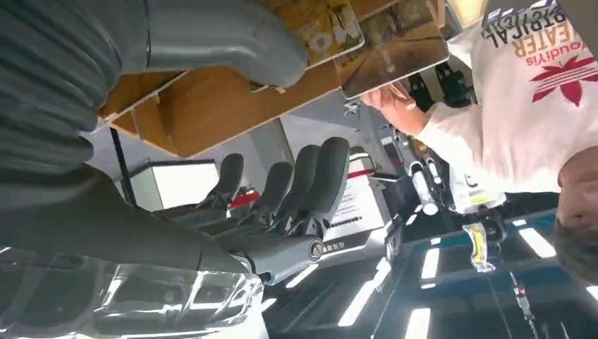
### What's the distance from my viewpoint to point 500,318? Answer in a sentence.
The z-distance from the camera to point 500,318 is 8.6 feet.

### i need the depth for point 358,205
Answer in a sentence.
The distance between the lens and point 358,205 is 16.4 feet.

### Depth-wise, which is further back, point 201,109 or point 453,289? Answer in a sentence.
Out of point 201,109 and point 453,289, the one further from the camera is point 453,289.

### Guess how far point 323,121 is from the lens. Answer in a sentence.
The z-distance from the camera to point 323,121 is 10.8 feet.

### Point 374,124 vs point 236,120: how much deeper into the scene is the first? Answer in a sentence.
The difference in camera distance, point 374,124 minus point 236,120, is 11.4 feet.

